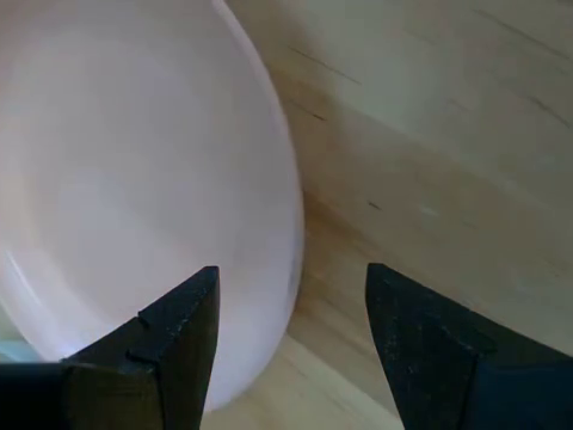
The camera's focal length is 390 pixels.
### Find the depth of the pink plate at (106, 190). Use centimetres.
approximately 18.0 cm

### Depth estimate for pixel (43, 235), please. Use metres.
approximately 0.209 m

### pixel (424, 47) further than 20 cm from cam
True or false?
false

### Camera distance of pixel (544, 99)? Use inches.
approximately 4.2 in

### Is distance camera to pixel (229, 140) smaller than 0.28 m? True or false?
true

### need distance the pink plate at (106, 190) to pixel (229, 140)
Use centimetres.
approximately 7.5 cm

